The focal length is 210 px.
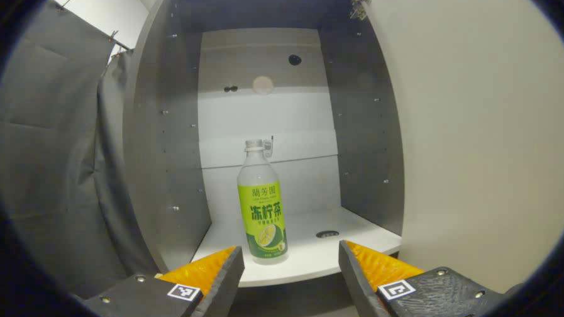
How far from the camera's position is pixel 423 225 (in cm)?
20.3

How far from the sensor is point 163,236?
0.622ft

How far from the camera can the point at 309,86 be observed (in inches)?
17.90

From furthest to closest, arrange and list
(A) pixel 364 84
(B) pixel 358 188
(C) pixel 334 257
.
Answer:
(B) pixel 358 188, (A) pixel 364 84, (C) pixel 334 257

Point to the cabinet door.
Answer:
(475, 119)

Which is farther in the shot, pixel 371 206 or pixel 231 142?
pixel 231 142

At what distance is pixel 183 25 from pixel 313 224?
0.517 m

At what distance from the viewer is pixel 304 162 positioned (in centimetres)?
46.1

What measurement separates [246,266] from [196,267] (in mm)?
169

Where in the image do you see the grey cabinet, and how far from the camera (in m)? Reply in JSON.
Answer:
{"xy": [164, 119], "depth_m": 0.237}

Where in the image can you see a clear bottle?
(261, 207)

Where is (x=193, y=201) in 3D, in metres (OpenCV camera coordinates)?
(-0.163, 0.094, 0.337)

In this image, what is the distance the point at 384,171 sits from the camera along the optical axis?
0.958 ft

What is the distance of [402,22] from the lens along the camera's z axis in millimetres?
164

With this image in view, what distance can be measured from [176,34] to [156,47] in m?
0.095

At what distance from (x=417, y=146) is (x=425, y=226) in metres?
0.123

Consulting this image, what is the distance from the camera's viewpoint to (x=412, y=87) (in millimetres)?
197

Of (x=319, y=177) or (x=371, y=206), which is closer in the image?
(x=371, y=206)

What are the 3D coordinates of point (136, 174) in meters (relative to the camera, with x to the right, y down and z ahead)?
(-0.147, 0.023, 0.163)

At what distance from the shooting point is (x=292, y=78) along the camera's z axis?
44.8cm
